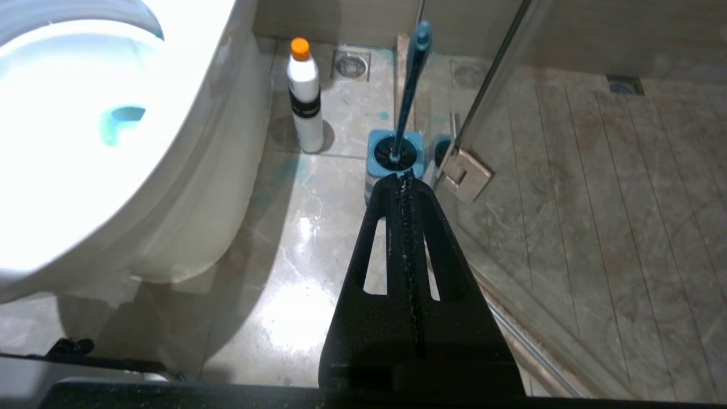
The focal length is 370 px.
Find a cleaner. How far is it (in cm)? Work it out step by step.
Pixel: (304, 86)
Edge pixels: (290, 96), (319, 93)
Apparent size = √((319 - 290)² + (96 - 93)²) = 29 px
True size ≈ 5.6 cm
Distance = focal length · true size / apparent size = 370 · 5.6 / 29 = 71.4 cm
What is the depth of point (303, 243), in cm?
75.9
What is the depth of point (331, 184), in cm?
82.4
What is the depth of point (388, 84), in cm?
96.9
